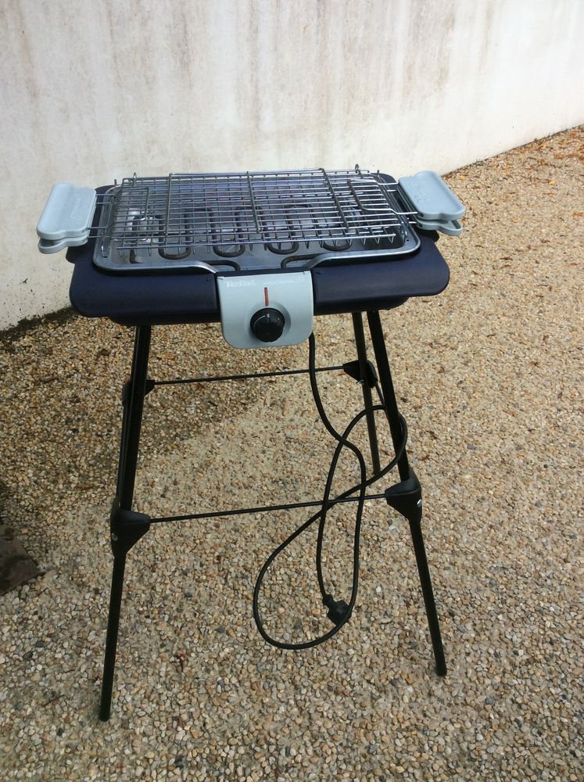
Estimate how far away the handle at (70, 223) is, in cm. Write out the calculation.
Opposite edges: (59, 184), (59, 252)
True span ≈ 9.8 cm
Apparent span = 252 - 184 = 68 px
Focal length ≈ 720 px
Depth = focal length × true span / apparent span = 720 × 9.8 / 68 = 103.8 cm
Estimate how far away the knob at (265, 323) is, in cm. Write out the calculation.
Opposite edges: (267, 307), (267, 343)
True span ≈ 4.9 cm
Apparent span = 343 - 307 = 36 px
Depth = focal length × true span / apparent span = 720 × 4.9 / 36 = 98.0 cm
